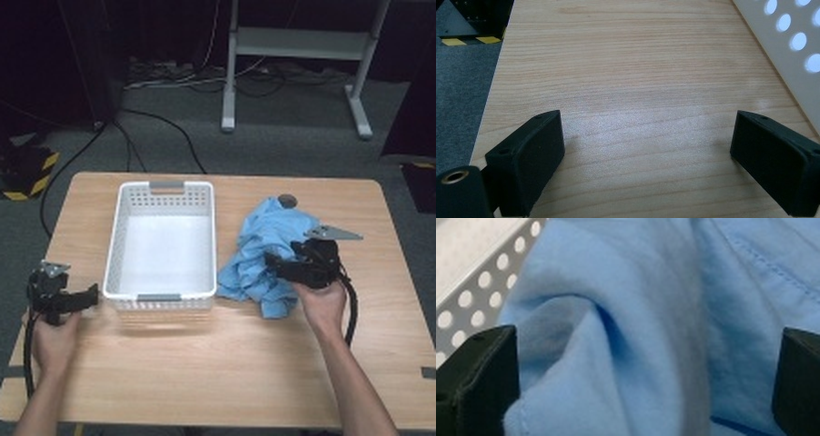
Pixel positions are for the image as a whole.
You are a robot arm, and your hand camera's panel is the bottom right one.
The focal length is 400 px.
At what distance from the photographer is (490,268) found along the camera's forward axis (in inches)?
7.94

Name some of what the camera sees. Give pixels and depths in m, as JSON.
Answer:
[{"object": "shirt", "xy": [737, 335], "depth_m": 0.096}]

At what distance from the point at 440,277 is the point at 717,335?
29.1cm

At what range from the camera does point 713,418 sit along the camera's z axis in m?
0.117

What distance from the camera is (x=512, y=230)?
208mm

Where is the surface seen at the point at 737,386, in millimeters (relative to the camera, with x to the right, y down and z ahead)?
(27, 15, 101)

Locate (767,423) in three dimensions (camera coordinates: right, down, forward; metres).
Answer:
(0.034, 0.024, 0.100)

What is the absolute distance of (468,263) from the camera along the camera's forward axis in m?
0.336

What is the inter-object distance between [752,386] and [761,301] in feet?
0.067

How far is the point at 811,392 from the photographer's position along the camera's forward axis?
0.083m

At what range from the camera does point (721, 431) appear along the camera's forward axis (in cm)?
11.4

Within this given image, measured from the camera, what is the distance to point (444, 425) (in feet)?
0.212

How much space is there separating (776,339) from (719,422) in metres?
0.035

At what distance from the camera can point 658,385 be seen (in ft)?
0.236

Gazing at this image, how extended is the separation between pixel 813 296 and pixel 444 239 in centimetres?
33.9
